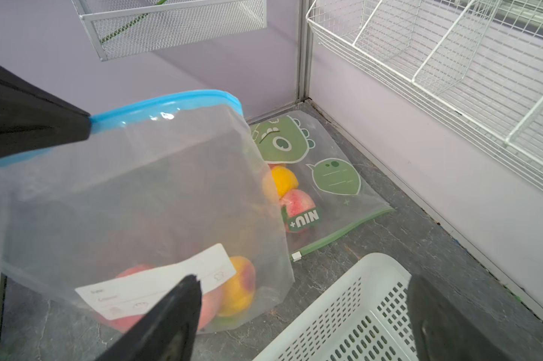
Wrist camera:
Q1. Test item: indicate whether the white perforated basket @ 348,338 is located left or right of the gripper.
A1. right

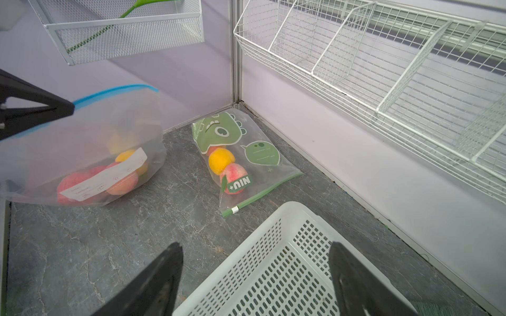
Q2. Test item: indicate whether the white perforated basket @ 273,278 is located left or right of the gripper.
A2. right

